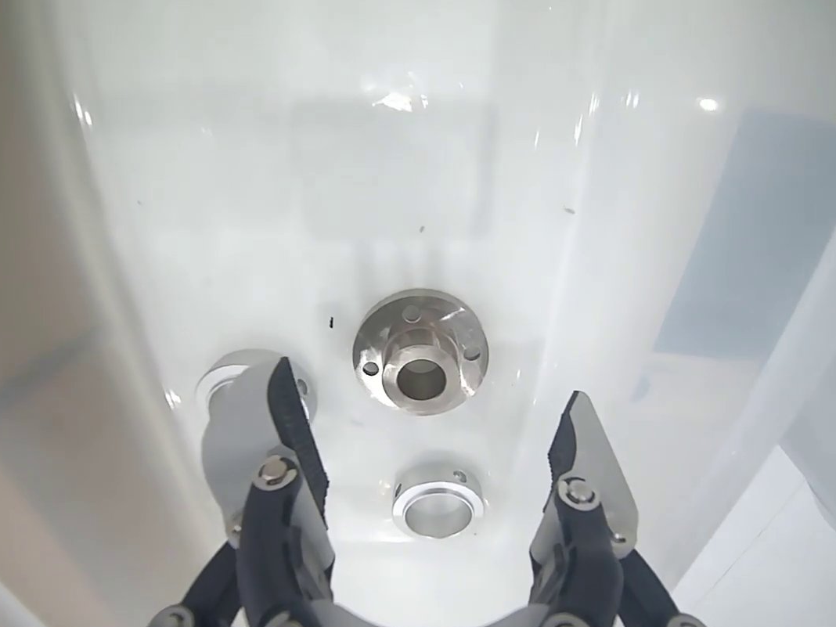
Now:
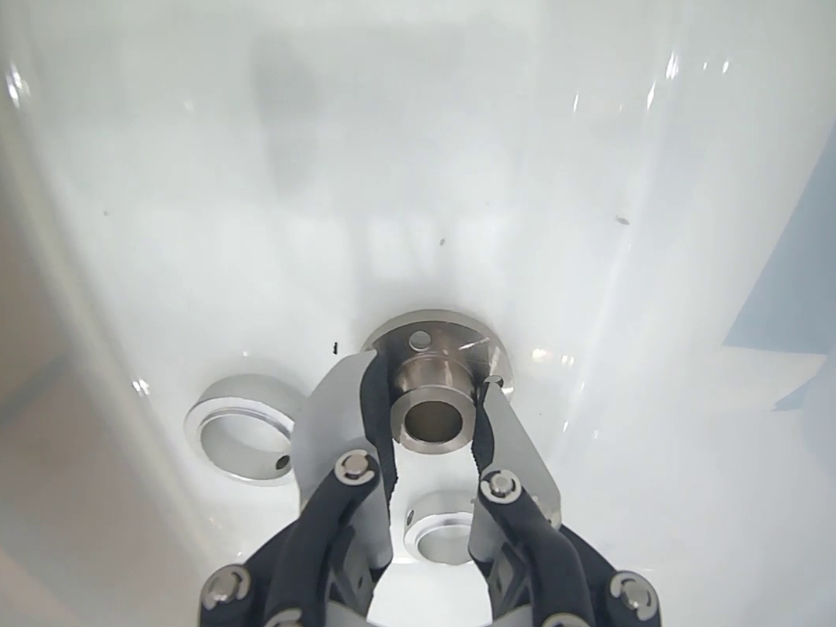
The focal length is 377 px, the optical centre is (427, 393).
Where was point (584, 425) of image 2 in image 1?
[551, 396]
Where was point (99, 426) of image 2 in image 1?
[117, 395]
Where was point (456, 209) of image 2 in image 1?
[433, 202]
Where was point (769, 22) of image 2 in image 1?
[675, 48]
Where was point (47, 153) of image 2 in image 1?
[96, 151]
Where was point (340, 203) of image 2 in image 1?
[338, 197]
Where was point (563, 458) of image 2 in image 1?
[536, 429]
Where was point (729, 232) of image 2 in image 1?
[658, 220]
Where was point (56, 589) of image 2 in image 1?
[70, 539]
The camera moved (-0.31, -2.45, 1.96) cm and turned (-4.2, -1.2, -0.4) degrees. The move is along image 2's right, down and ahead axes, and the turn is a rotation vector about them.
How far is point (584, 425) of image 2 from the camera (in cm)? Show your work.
Match in image 1: (551, 396)
Lens distortion: small
Corrected for the turn = (551, 396) rotated by (4.2, 1.2, 0.4) degrees = (560, 369)
Shift in y = 369 - 425 = -56 px
Pixels from centre = 369 - 393 = -24 px
Depth = (focal length * move down - pixels from centre * move ahead) / shift = (377 * (-2.45) - (-24) * 1.96) / (-56) = (-923.65 - (-47.04)) / (-56) = -876.61 / (-56) = 15.7 cm
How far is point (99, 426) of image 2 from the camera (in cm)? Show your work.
Match in image 1: (117, 395)
Lens distortion: too large to triangulate
Depth: about 14.0 cm
